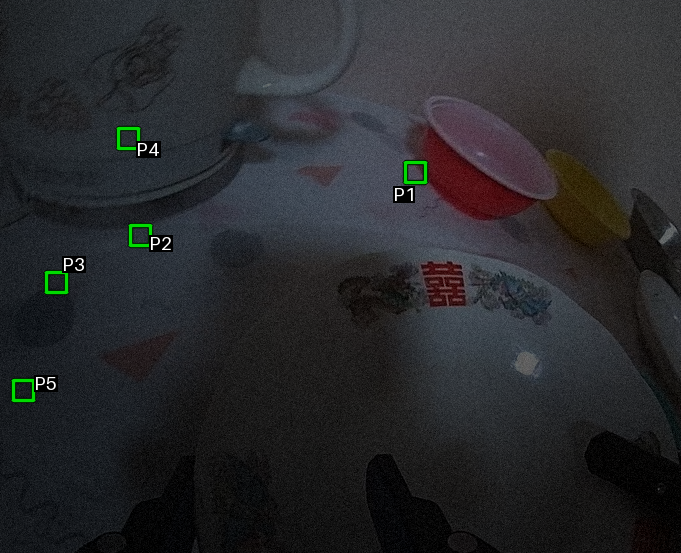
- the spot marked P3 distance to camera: 160 mm
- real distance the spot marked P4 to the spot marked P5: 120 mm
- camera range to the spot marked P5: 125 mm
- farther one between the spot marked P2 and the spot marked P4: The spot marked P2
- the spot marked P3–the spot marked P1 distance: 254 mm
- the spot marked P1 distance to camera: 306 mm
